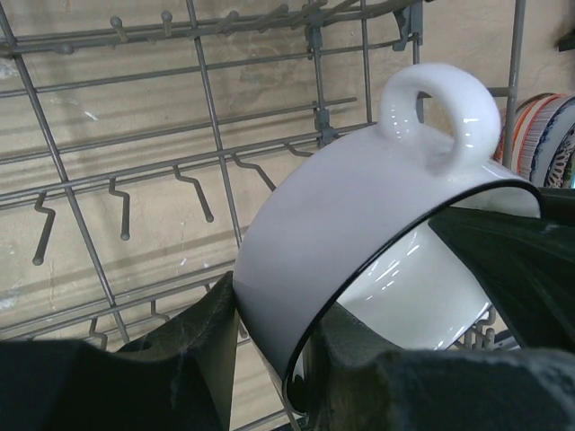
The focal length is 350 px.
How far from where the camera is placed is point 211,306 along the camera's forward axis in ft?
0.331

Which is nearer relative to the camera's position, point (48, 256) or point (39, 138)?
point (39, 138)

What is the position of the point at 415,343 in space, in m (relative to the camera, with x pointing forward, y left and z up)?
(0.159, -0.057, -0.057)

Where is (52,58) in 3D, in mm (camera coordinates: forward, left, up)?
(244, 169, 113)

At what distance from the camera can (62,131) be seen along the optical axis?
25.8 centimetres

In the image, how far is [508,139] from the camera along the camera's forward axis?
20.3 cm

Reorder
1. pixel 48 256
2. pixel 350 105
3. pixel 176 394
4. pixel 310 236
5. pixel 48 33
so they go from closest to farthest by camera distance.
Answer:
1. pixel 176 394
2. pixel 310 236
3. pixel 48 33
4. pixel 48 256
5. pixel 350 105

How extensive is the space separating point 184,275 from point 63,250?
3.92 inches

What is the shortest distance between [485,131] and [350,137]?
3.7 cm

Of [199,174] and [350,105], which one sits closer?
[199,174]

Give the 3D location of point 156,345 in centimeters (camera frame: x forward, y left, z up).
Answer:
(7.3, 2.9, -2.7)

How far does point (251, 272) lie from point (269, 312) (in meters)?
0.014

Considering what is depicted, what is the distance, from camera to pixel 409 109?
0.093 m

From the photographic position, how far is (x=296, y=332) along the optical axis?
0.295ft

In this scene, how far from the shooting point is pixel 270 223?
0.339 feet

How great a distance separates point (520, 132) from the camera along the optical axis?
32.1 centimetres

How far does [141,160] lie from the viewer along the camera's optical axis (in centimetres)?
28.3

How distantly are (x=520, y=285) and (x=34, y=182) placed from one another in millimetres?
313

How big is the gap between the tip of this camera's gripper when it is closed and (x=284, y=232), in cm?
5.4

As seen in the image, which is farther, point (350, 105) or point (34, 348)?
point (350, 105)

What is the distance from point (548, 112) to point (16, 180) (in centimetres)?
44.3

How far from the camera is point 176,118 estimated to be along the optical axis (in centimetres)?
28.3

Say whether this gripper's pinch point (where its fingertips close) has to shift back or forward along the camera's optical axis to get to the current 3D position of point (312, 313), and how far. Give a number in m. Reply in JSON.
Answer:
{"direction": "back", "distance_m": 0.059}

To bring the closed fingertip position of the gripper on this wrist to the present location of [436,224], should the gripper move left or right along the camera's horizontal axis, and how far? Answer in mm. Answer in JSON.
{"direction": "right", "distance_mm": 70}

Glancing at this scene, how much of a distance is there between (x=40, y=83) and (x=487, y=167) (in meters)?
0.289

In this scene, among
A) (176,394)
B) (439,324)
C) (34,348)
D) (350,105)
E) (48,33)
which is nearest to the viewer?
(34,348)

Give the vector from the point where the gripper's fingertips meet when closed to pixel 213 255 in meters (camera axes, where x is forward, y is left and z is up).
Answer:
(0.179, 0.065, -0.010)
